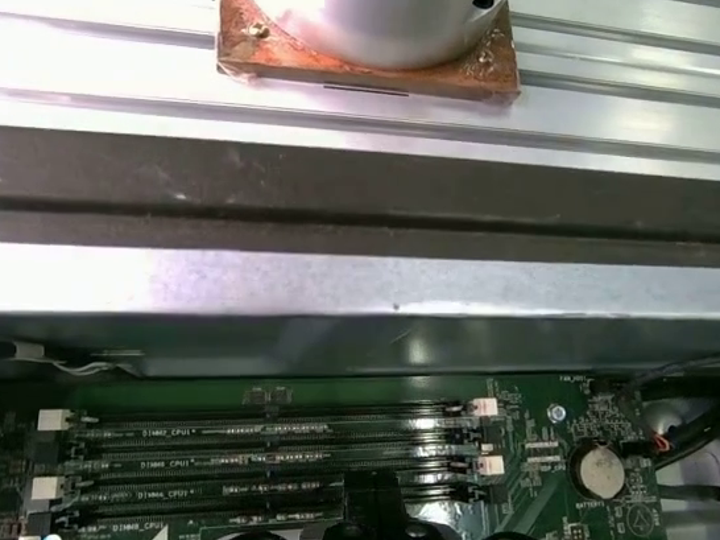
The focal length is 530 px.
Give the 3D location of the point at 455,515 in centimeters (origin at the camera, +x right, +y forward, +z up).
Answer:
(3.6, 19.5, -9.2)

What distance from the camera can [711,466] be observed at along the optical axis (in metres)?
0.248

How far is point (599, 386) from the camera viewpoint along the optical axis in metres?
0.226

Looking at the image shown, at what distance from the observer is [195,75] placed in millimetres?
247

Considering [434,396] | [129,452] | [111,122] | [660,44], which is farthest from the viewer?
[660,44]

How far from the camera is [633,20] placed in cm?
32.7

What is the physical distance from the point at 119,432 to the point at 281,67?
17.7cm

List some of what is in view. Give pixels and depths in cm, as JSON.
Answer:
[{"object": "coin battery", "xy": [600, 469], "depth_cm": 20.9}]

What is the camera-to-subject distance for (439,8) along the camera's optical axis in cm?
23.9

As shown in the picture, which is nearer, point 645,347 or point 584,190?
point 584,190

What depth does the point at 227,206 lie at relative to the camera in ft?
0.172

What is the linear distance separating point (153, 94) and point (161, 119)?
0.043 feet

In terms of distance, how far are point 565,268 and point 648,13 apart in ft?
1.145

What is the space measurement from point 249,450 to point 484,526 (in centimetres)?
9.4

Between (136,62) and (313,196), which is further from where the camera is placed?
(136,62)

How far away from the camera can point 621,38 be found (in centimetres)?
32.1

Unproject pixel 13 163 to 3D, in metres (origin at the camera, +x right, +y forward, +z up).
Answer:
(-0.033, 0.048, 0.010)

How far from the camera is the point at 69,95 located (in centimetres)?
23.0
